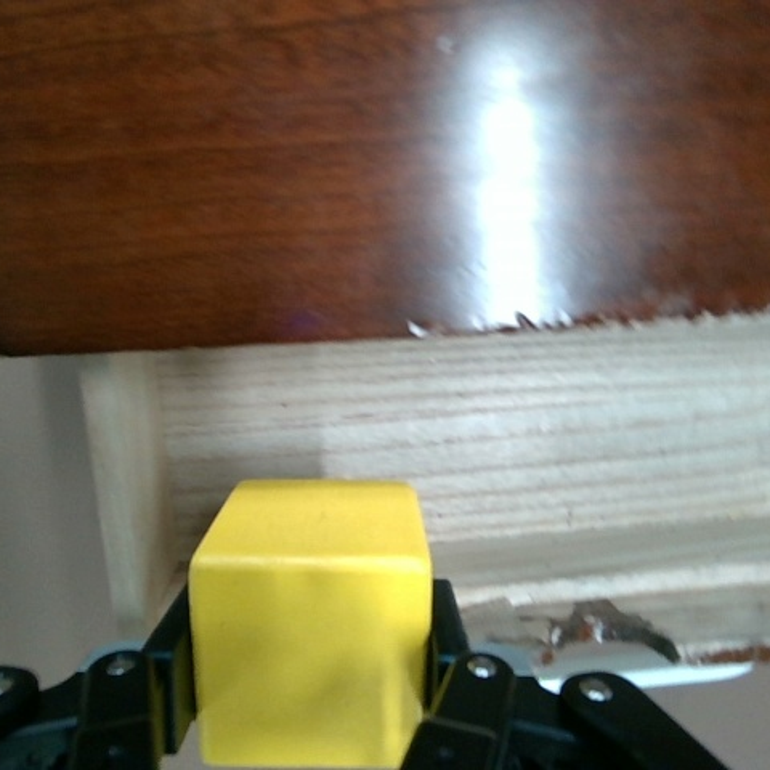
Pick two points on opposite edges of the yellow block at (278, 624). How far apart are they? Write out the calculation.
Physical size: about 4.9 cm
Opposite edges: (191, 624), (429, 624)
Size in the image = 429 - 191 = 238 px
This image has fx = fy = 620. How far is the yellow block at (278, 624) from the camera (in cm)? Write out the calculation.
Depth = focal length * physical size / size in the image = 620 * 4.9 / 238 = 12.8 cm
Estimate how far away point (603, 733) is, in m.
0.097
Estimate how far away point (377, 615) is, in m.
0.125
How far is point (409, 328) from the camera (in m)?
0.156
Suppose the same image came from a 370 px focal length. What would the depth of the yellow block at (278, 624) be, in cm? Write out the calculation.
Depth = focal length * physical size / size in the image = 370 * 4.9 / 238 = 7.6 cm
